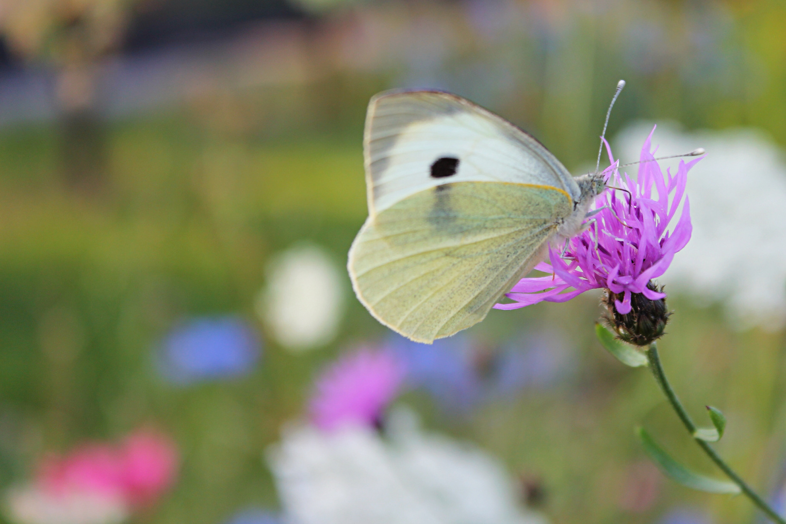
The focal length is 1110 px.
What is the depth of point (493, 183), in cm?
13.8
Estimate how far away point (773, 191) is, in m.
0.180
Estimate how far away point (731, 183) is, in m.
0.180
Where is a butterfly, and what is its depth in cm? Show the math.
Position in the image: (453, 212)
Edge pixels: (392, 328), (503, 120)
Size in the image = sqrt((503 - 392)**2 + (328 - 120)**2) = 236 px
Real size ~ 3.0 cm
Distance from the camera = focal length * real size / size in the image = 1110 * 3.0 / 236 = 14.1 cm
